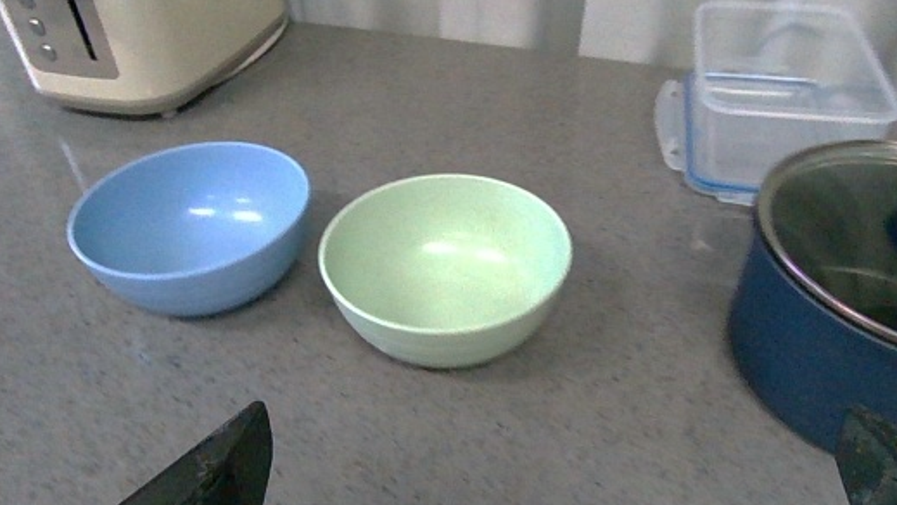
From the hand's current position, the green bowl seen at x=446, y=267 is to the left.
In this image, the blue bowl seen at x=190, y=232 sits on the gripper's left.
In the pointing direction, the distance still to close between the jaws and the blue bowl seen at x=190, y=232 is 312 mm.
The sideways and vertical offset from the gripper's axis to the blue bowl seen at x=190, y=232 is 195 mm left and 129 mm down.
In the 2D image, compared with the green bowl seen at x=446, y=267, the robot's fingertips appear lower.
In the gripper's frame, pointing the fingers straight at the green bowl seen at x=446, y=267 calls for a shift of 32 mm left and 137 mm down.
